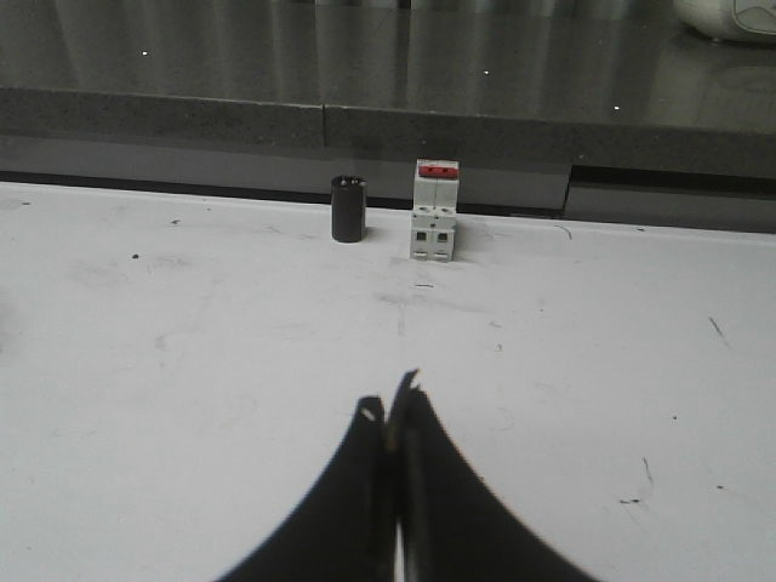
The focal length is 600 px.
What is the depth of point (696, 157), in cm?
51.7
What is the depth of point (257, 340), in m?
0.400
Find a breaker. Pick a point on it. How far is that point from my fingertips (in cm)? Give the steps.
Where the fingertips would meet: pixel (399, 441), depth ≈ 11.7 cm
Breaker: pixel (434, 197), depth ≈ 48.3 cm
Forward = object depth - fingertip depth = 48.3 - 11.7 = 36.6 cm
Right of the fingertips ≈ 3.8 cm
Down from the fingertips ≈ -9.7 cm
Total distance = √(forward² + right² + down²) = √(36.6² + 3.8² + (-9.7)²) = 38.1 cm
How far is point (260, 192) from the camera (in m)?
0.588
